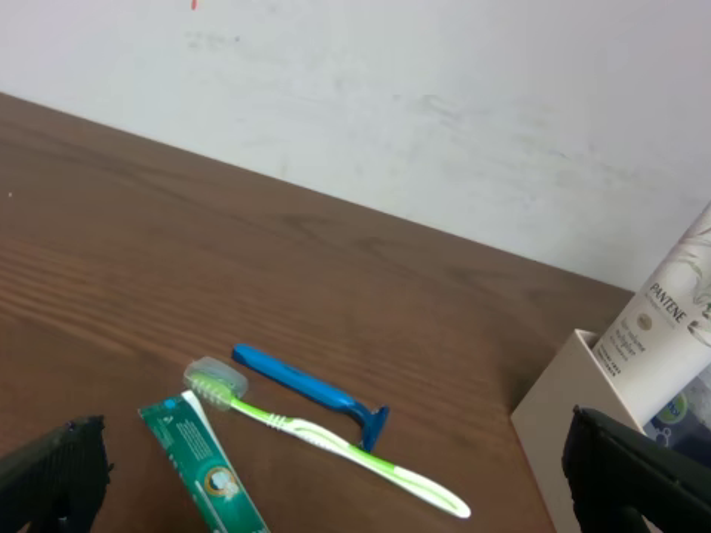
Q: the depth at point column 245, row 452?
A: ~0.274 m
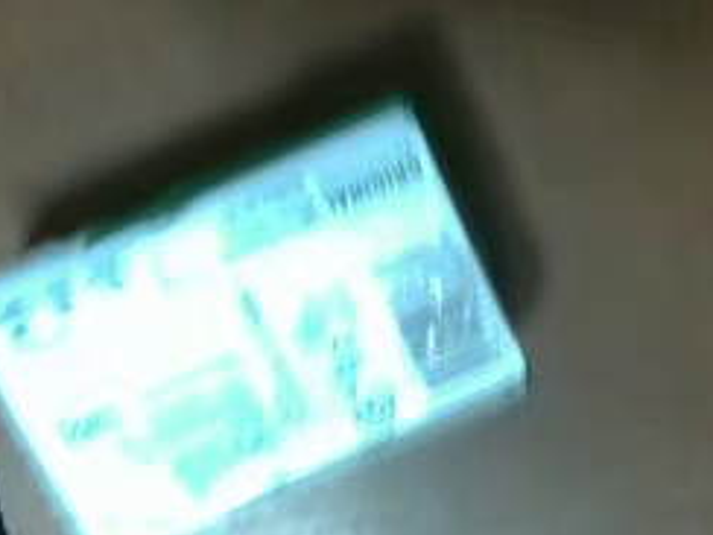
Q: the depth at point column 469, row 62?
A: ~0.182 m
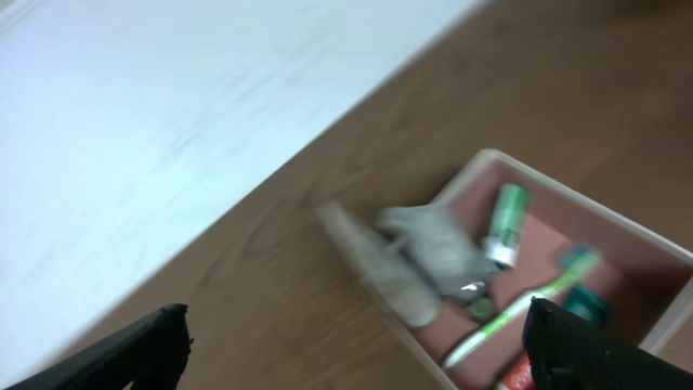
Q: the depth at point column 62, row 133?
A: ~0.409 m
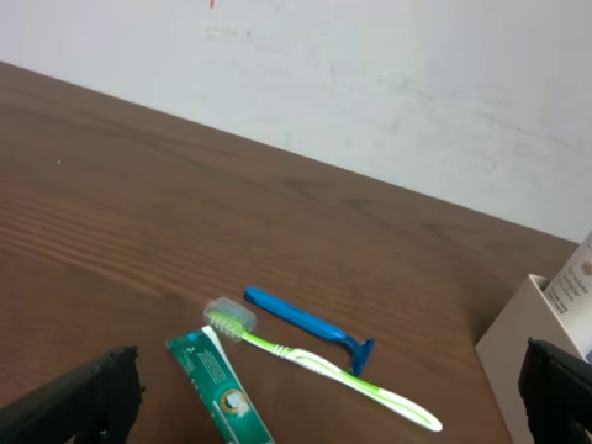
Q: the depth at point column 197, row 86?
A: ~0.590 m
